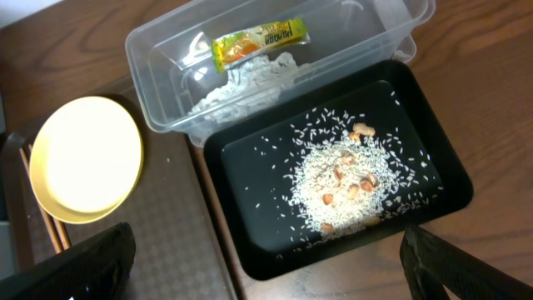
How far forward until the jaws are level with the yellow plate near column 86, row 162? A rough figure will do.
I'd say 29 centimeters.

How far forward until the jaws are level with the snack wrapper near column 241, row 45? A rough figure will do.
I'd say 32 centimeters.

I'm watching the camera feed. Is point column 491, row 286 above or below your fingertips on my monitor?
Point column 491, row 286 appears below the fingertips in the shot.

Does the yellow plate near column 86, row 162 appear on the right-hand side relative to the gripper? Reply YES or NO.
NO

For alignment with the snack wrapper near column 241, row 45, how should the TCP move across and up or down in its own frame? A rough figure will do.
Go 3 centimeters left and 5 centimeters up.

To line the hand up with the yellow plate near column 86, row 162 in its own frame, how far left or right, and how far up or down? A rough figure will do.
The gripper should go 27 centimeters left and 12 centimeters down.

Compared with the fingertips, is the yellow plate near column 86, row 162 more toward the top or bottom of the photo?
The yellow plate near column 86, row 162 is closer to the top edge than the fingertips.

